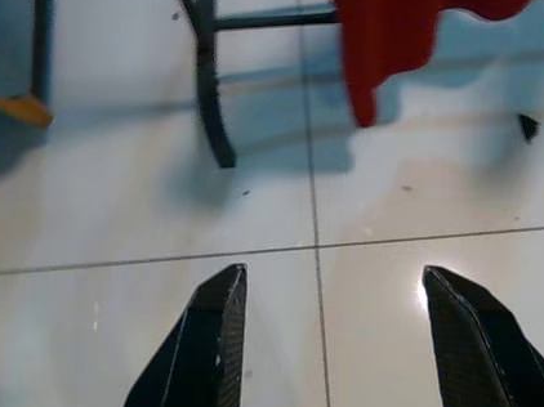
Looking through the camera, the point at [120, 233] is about 30.9 inches away.
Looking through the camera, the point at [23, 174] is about 33.2 inches away.
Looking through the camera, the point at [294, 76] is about 31.9 inches away.
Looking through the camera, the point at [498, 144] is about 29.5 inches away.
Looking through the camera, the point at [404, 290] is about 27.0 inches away.
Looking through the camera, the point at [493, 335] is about 3.2 inches away.
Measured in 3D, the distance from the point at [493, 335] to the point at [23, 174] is 34.4 inches.
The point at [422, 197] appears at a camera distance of 28.5 inches.
